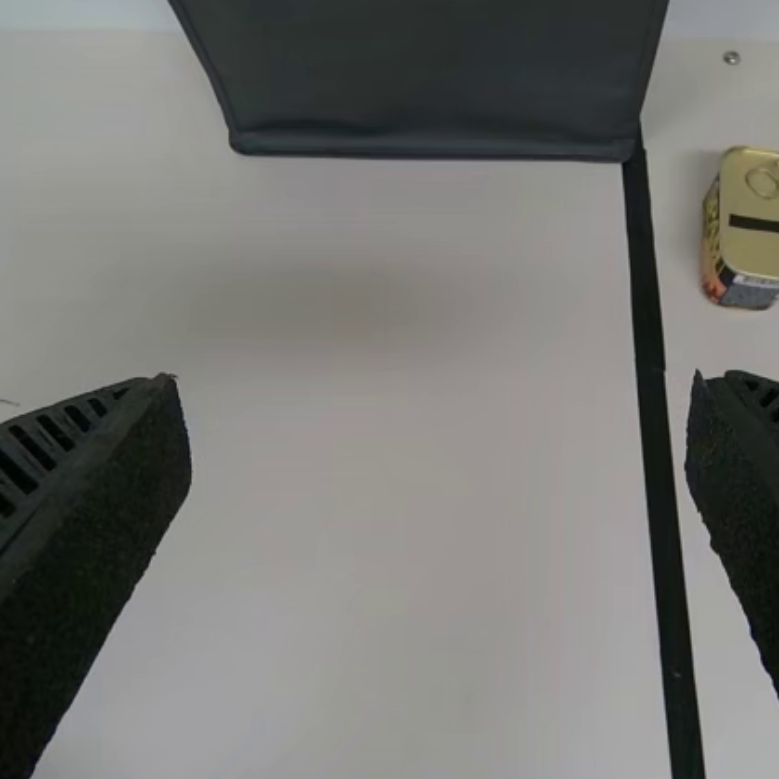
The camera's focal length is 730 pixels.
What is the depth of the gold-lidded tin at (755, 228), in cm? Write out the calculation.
Real size: about 10.7 cm
Endpoints: (755, 149), (755, 309)
Apparent size = 309 - 149 = 160 px
Distance = focal length * real size / apparent size = 730 * 10.7 / 160 = 48.8 cm
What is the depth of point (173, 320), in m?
0.479
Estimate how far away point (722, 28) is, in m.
0.587
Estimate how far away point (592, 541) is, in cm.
42.4
